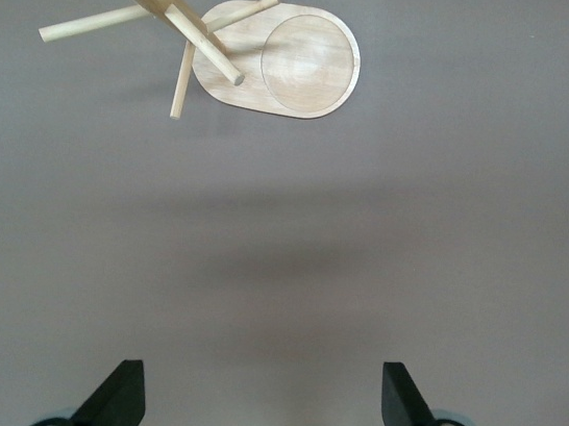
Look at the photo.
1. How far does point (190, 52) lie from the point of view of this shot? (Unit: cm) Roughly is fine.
Somewhere near 38 cm.
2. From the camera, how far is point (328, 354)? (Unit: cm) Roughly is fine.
63 cm or so.
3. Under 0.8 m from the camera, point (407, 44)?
Yes
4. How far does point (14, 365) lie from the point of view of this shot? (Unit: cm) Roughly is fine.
Maybe 64 cm.
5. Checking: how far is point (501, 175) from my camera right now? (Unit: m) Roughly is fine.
Estimated at 0.56 m.
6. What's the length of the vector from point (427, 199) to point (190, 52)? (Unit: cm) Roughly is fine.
Approximately 37 cm.
